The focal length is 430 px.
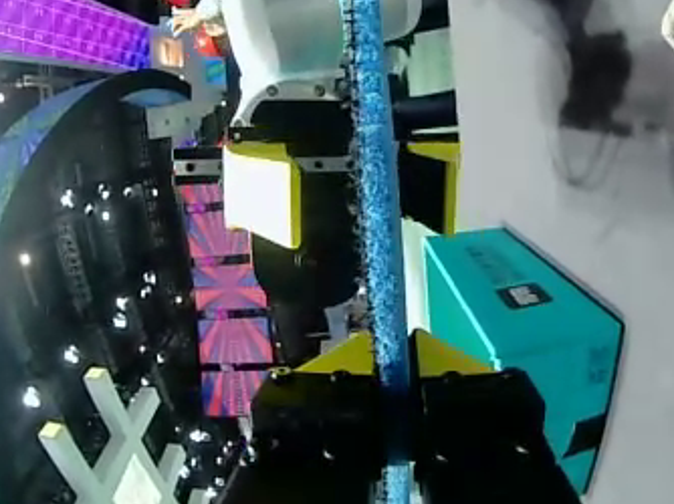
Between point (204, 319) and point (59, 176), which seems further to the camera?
point (204, 319)

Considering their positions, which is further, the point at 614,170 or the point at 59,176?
the point at 59,176

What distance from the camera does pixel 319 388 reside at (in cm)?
9.1

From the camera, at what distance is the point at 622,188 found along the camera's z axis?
0.33 meters

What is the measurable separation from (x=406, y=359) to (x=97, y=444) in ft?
21.14

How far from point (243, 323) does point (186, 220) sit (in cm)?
195.8

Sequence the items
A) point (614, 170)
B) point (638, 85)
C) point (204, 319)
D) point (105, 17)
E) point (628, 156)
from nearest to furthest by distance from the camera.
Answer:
point (638, 85)
point (628, 156)
point (614, 170)
point (105, 17)
point (204, 319)

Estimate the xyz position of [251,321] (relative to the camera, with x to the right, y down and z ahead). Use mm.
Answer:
(-1495, 1220, 7251)

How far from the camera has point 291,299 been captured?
0.757 ft

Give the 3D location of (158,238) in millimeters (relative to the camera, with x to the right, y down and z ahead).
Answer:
(-2941, -112, 6603)

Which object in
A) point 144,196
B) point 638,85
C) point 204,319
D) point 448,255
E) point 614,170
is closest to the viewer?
point 638,85

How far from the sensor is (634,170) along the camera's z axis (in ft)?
1.01

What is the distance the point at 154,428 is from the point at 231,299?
2635 millimetres

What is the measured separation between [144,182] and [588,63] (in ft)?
22.46

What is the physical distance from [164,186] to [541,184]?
7.01 m

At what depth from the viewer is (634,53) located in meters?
0.27

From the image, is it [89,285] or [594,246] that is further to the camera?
[89,285]

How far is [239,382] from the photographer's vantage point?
736.4 centimetres

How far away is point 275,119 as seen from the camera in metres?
0.20

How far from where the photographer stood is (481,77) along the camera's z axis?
677 millimetres

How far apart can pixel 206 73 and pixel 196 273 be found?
10.708 feet

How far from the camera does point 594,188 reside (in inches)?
15.16

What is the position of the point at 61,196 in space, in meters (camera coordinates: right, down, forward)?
(-3.625, -0.517, 4.702)
